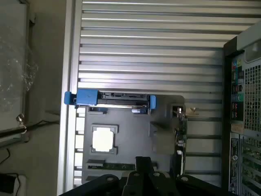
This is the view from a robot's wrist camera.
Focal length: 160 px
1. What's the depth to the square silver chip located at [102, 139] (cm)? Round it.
34
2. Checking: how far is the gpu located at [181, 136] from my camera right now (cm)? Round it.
29
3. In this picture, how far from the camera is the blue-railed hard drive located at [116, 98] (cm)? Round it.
21
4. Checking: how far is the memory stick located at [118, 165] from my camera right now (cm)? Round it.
34
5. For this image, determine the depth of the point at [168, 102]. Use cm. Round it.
36
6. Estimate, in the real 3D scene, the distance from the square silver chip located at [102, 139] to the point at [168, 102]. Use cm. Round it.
16
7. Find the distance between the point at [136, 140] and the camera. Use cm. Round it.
35
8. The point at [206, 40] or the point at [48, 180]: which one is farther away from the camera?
point at [48, 180]
